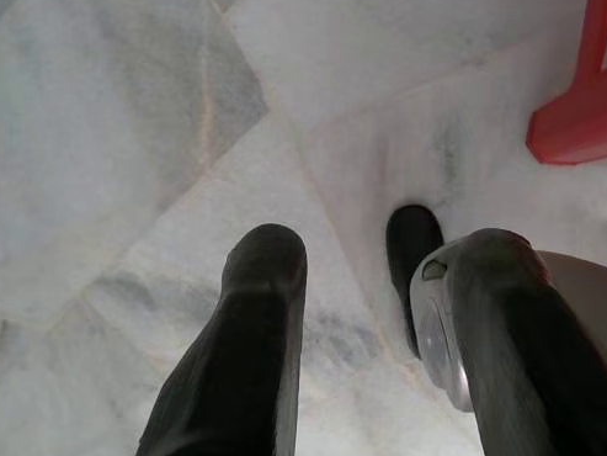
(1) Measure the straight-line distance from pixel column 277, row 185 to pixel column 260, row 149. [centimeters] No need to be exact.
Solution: ~5 cm
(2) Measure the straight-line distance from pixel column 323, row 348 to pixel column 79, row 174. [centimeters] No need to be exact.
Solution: ~40 cm
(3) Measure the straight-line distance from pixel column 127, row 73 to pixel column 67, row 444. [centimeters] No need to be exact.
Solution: ~53 cm
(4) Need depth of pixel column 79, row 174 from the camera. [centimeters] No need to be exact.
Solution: ~68 cm
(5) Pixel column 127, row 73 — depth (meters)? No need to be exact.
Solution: ~0.66 m
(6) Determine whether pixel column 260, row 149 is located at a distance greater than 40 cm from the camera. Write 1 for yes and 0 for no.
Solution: 1
